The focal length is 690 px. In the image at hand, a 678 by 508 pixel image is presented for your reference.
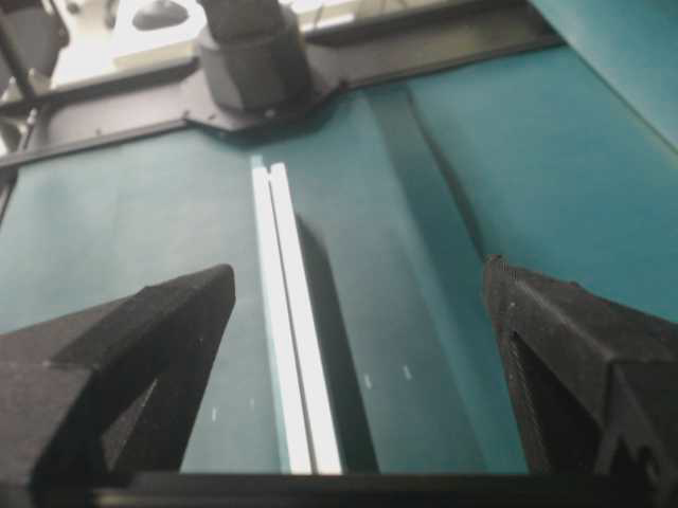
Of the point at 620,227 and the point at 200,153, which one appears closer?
the point at 620,227

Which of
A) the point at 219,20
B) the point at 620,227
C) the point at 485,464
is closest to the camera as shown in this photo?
the point at 485,464

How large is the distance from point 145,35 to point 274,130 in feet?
1.49

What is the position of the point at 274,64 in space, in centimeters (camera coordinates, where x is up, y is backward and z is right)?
(21.9, -75.2, -6.5)

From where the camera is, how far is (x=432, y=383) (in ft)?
1.61

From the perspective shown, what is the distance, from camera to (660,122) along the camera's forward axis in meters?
0.67

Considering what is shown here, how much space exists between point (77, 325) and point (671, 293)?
1.671 ft

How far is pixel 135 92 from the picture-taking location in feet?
2.92

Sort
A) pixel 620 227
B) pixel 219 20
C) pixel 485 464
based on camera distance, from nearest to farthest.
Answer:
pixel 485 464, pixel 620 227, pixel 219 20

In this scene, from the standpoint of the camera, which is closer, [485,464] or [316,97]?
[485,464]

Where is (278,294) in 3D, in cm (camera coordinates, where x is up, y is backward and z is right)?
(-2.5, -55.1, -4.5)

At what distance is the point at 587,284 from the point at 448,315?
0.11 meters

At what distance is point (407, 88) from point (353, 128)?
0.320 ft

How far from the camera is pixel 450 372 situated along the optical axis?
0.50 metres

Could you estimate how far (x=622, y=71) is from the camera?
734mm

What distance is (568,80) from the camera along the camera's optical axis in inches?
30.01

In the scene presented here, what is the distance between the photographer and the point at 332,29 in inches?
35.92

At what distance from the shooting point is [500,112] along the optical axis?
0.73m

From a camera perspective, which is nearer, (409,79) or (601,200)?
(601,200)

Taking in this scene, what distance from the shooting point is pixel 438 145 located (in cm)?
70.6

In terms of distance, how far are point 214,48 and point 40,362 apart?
70.7 centimetres

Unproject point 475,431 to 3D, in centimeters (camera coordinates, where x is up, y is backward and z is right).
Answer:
(-11.2, -45.9, 9.3)

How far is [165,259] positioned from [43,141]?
313mm
